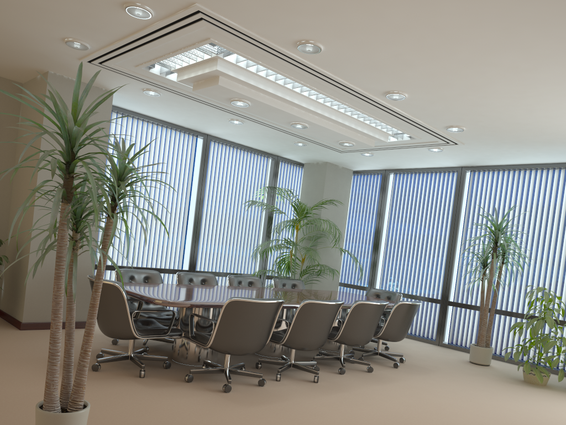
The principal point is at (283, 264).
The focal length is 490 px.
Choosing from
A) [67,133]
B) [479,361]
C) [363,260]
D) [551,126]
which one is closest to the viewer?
[67,133]

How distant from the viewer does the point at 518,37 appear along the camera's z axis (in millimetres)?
3537

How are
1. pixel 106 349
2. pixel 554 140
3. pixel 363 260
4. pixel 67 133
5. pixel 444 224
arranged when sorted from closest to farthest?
pixel 67 133 < pixel 106 349 < pixel 554 140 < pixel 444 224 < pixel 363 260

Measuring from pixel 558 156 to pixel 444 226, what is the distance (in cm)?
214

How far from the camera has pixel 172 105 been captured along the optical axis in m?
6.53

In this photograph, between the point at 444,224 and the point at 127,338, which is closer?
the point at 127,338

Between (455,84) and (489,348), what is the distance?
13.0ft

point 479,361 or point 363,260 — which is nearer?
point 479,361

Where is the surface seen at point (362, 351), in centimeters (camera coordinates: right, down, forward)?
(107, 117, 652)

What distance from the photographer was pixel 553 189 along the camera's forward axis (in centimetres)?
727

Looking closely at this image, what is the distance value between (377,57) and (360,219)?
18.7 ft

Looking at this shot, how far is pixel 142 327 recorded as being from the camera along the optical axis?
15.4 ft

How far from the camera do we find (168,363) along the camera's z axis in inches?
190

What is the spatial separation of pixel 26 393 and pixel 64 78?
3859mm

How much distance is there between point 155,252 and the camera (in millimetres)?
7722

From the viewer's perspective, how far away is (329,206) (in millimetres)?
9346

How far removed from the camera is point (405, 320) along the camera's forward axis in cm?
612

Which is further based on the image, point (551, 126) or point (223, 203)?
point (223, 203)

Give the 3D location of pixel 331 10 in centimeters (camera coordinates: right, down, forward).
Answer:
(35, -180, 347)

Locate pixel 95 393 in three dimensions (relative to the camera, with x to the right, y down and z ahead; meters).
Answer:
(-1.49, 1.03, 3.87)

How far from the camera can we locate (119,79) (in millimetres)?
5678

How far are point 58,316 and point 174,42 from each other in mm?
3033

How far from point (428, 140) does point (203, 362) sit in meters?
4.26
